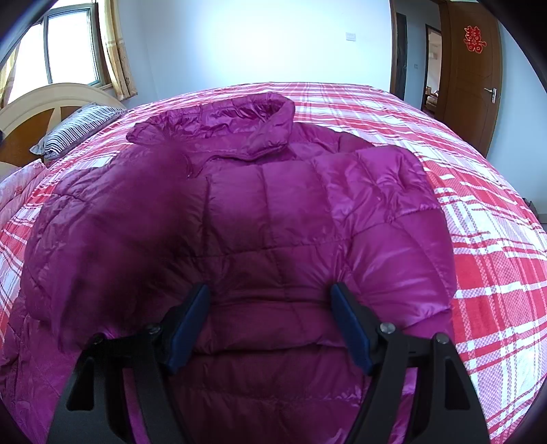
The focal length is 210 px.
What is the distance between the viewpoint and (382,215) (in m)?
0.128

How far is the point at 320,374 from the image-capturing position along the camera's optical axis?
0.272 ft

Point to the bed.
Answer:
(479, 239)

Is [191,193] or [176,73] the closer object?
[191,193]

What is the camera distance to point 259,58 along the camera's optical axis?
1.404 m

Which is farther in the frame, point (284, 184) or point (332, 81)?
point (332, 81)

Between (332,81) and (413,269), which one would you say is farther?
(332,81)

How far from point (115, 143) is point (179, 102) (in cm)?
45.4

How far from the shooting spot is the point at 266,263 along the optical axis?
12.1 cm

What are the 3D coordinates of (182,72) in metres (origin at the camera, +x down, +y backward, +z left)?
(-1.592, -1.485, 0.831)

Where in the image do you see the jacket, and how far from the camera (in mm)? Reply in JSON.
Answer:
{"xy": [267, 219], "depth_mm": 136}

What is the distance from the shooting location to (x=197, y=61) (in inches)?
55.74

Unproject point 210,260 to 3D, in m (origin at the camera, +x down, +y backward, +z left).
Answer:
(0.017, -0.125, 0.035)

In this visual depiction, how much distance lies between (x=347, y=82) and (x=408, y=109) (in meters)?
1.464

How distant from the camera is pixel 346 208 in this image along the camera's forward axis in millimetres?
137

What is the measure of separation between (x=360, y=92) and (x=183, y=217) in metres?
0.828

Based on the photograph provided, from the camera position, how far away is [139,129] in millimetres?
199

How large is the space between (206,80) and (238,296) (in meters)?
2.173

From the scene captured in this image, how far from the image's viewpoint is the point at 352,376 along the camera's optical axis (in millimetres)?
79
